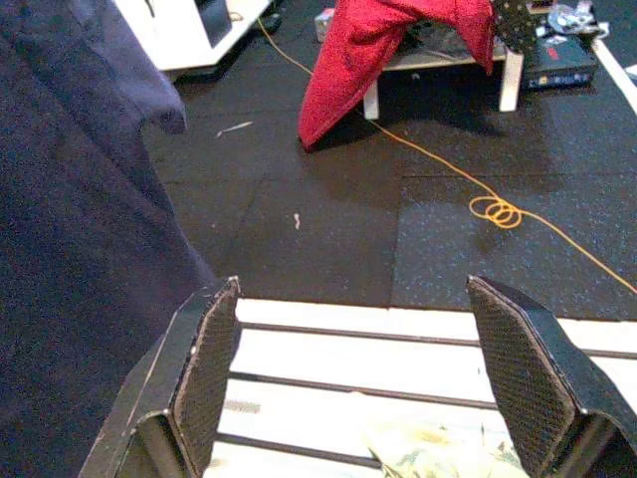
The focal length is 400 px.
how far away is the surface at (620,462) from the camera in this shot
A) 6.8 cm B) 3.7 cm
A)
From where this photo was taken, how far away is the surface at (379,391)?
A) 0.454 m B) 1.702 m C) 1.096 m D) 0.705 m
D)
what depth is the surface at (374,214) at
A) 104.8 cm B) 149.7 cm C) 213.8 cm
A)
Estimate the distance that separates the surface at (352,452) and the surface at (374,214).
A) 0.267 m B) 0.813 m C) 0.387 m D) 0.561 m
D)
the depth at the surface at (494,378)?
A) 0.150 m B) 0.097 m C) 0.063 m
B)
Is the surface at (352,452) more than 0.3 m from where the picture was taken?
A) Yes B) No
A)
